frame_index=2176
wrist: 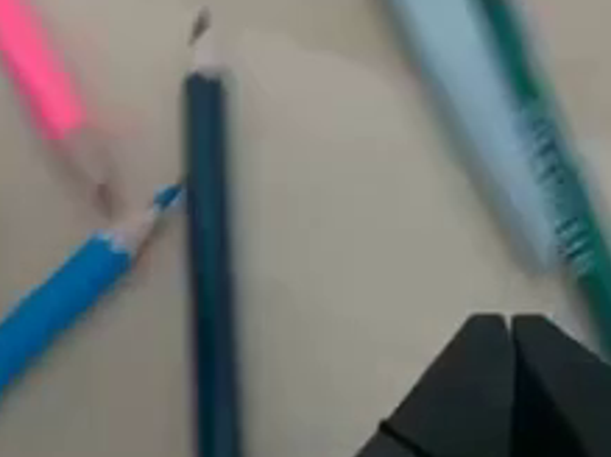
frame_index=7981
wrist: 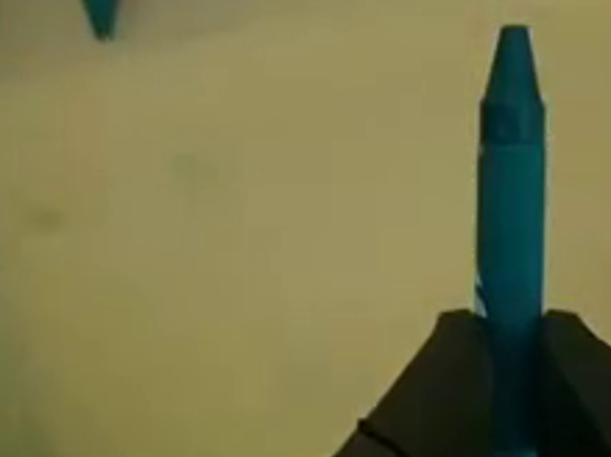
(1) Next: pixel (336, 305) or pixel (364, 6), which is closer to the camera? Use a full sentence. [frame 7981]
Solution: From the camera's viewpoint, the closer of pixel (336, 305) and pixel (364, 6) is pixel (364, 6).
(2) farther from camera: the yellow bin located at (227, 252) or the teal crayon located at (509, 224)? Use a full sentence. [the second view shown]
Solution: Of the yellow bin located at (227, 252) and the teal crayon located at (509, 224), the one sitting further away is the yellow bin.
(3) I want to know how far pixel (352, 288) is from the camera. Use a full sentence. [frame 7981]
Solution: From the lens, pixel (352, 288) is about 21.5 cm away.
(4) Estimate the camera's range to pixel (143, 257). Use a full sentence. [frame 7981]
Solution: Seen from the camera, pixel (143, 257) lies at a depth of 21.5 cm.
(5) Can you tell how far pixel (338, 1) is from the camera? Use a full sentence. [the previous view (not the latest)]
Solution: Pixel (338, 1) lies at roughly 17.0 cm from the camera.
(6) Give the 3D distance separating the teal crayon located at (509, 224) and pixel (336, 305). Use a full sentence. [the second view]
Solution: The estimated distance from pixel (336, 305) to the teal crayon located at (509, 224) is 12.1 cm.
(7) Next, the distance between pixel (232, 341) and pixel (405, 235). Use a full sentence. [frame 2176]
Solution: distance from pixel (232, 341) to pixel (405, 235) is roughly 3.4 cm
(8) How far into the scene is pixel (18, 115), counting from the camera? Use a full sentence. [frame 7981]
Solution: In camera coordinates, pixel (18, 115) has a depth of 20.0 cm.
